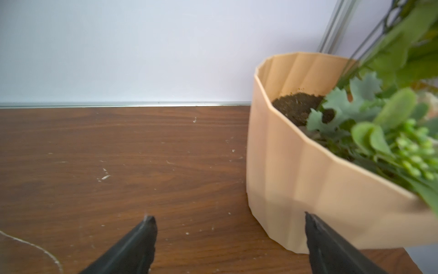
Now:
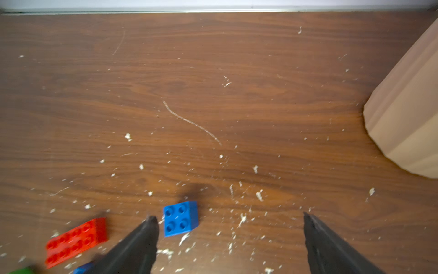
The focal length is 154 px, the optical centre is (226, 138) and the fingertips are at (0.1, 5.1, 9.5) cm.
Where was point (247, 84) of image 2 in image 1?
[130, 175]
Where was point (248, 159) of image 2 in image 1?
out of view
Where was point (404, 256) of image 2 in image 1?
out of view
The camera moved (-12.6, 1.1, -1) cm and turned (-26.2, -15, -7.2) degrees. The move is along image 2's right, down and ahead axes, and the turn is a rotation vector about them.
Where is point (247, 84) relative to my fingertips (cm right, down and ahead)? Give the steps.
Match in image 1: (130, 175)
Lens distortion: small
Corrected for the turn = (130, 175) rotated by (26.2, 15, 7.2) degrees = (180, 94)
Shift in x = 180 - 247 = -67 px
Pixels from centre = 180 - 226 = -46 px
Depth = (focal length * move right - pixels from centre * move ahead) / shift = (154 * (-12.6) - (-46) * (-1)) / (-67) = (-1940.4 - 46) / (-67) = -1986.4 / (-67) = 29.6 cm
Right of the camera: about 4.2 cm
Down from the camera: about -9.7 cm
Offset = (right, down, depth) - fingertips = (4.2, -9.7, 29.6) - (0.1, 5.1, 9.5) = (4.1, -14.8, 20.1) cm
Between the fingers? no
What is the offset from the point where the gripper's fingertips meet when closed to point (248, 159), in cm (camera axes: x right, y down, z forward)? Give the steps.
Match in image 1: out of view, so can't triangulate
Depth by eye: about 24.2 cm
Right of the camera: about 3.5 cm
Down from the camera: about 3.1 cm
Offset = (right, down, depth) - fingertips = (3.5, 3.1, 24.2) - (0.1, 5.1, 9.5) = (3.4, -2.0, 14.7) cm
Between the fingers? no
